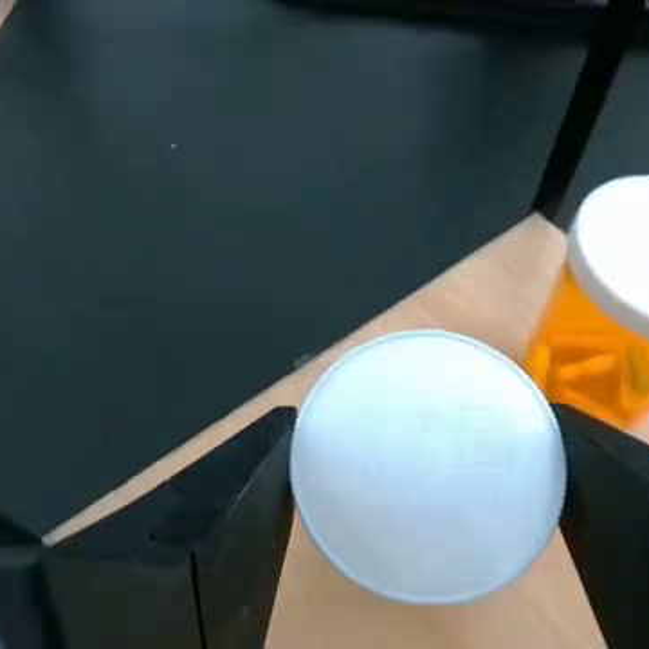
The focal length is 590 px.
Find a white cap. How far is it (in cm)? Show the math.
Pixel: (428, 466)
Opposite edges: (291, 466), (565, 466)
Span in pixels = 565 - 291 = 274 px
Actual span ≈ 4.4 cm
Distance = focal length · actual span / span in pixels = 590 · 4.4 / 274 = 9.5 cm
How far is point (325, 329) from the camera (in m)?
0.245
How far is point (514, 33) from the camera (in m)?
0.379
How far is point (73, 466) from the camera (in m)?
0.209
